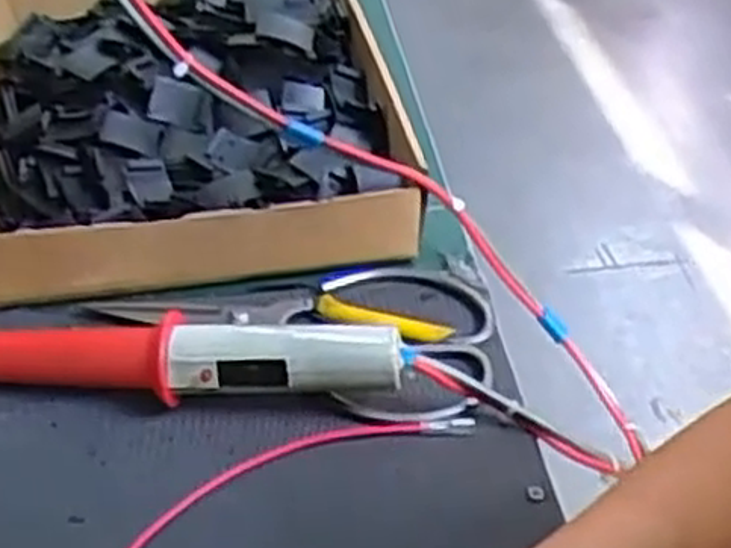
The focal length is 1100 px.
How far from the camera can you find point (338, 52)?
2.228ft

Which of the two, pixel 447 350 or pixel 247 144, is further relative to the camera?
pixel 247 144

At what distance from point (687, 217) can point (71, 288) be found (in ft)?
4.882

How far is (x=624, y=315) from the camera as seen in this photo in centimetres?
167.3

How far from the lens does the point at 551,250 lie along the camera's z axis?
1.899 meters

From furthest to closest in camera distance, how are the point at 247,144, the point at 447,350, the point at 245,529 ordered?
the point at 247,144 → the point at 447,350 → the point at 245,529

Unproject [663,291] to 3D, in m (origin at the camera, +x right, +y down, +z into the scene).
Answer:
(0.457, 0.026, 1.722)

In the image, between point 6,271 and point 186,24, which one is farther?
point 186,24

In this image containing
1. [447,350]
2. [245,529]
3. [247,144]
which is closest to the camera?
[245,529]

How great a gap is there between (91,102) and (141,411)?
0.217m

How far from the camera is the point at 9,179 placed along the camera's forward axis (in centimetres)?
60.6

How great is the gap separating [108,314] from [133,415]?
66mm

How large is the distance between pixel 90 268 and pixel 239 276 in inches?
3.11

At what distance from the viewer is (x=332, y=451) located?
495mm

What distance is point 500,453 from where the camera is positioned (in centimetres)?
49.7

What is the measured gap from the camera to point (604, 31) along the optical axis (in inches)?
93.72

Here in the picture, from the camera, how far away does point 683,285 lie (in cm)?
173.3

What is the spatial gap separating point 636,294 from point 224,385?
1307 mm

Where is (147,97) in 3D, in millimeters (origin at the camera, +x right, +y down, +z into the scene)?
(-131, -106, 654)

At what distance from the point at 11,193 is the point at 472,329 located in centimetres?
26.5

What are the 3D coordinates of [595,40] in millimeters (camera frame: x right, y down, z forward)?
(484, -493, 2337)

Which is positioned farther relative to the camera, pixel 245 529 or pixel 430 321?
pixel 430 321

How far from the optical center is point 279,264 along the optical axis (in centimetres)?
58.1
